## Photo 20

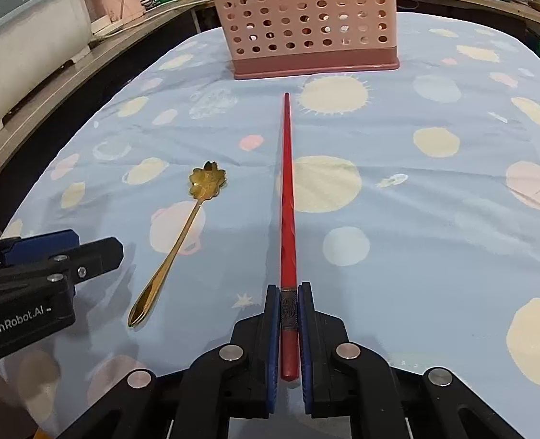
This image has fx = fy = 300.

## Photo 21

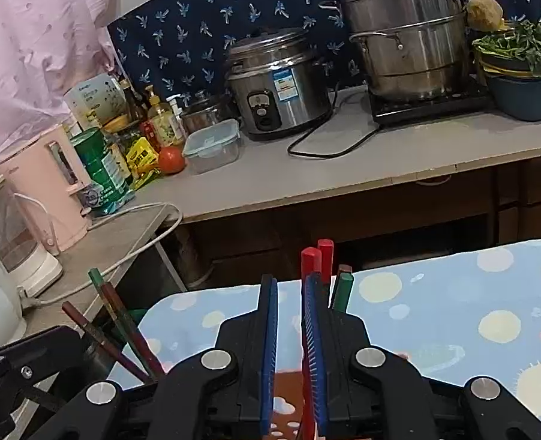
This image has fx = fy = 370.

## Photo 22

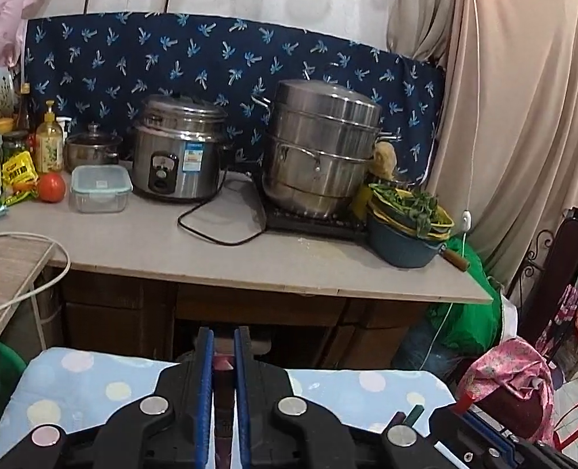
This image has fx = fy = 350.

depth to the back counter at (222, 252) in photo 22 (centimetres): 73
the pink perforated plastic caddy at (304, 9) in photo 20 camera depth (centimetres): 23
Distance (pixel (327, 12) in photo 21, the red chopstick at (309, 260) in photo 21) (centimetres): 105
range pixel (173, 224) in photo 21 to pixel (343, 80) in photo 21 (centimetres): 74
